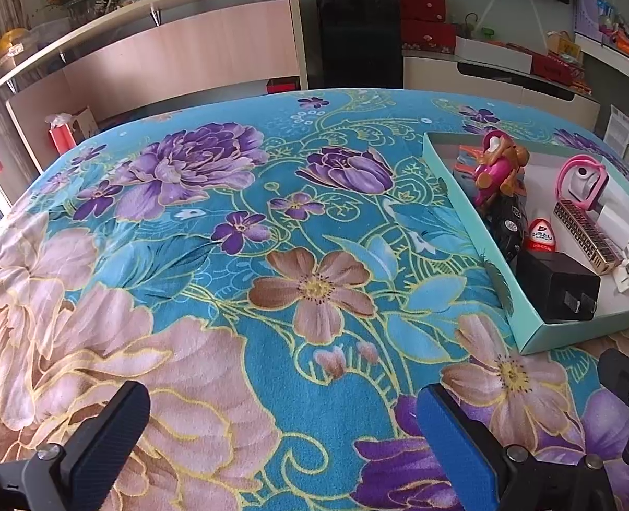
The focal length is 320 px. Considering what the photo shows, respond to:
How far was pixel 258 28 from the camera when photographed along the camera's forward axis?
3.829 ft

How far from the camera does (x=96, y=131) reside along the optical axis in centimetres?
116.9

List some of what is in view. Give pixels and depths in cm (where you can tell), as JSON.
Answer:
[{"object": "shallow mint-green tray", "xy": [531, 334], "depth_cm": 14.5}, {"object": "blue flowered cloth", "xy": [223, 287], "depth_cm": 19.9}, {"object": "long wooden counter", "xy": [170, 52], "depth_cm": 118.7}, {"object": "black plug adapter", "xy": [557, 285]}]

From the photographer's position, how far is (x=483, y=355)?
0.156 meters

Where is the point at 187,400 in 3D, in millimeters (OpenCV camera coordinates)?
(-66, 76, 147)

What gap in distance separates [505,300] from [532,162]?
0.242 meters

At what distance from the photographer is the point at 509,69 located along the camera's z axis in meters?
1.173

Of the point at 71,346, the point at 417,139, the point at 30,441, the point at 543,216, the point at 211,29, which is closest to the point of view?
the point at 30,441

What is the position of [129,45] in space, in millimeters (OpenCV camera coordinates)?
(-837, -1051, 1105)

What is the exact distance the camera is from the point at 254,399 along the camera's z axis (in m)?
0.148

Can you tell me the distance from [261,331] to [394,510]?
0.391ft

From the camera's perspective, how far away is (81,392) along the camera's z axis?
0.479ft

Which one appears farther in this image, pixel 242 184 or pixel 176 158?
pixel 176 158

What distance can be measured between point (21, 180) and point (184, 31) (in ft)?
3.408

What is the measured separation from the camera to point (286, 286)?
0.200 m

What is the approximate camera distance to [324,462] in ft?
0.407

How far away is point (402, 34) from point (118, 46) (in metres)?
1.345

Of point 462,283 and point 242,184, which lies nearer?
point 462,283
